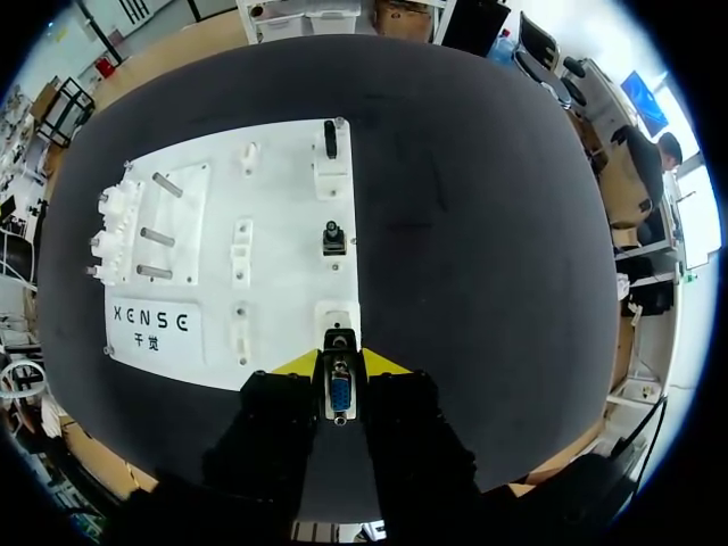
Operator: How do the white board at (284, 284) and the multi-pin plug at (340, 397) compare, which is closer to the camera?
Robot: Closer: the multi-pin plug
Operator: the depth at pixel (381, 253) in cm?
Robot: 20.0 cm, roughly.
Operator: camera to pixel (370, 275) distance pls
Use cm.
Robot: I'd estimate 19.7 cm.
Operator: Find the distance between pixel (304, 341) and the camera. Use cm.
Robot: The camera is 17.9 cm from pixel (304, 341).
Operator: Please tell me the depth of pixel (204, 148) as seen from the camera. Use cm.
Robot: 20.0 cm from the camera.
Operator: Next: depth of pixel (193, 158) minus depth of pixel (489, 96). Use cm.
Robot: -4.2 cm.
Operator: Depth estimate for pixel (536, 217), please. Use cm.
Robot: Close to 21.4 cm.
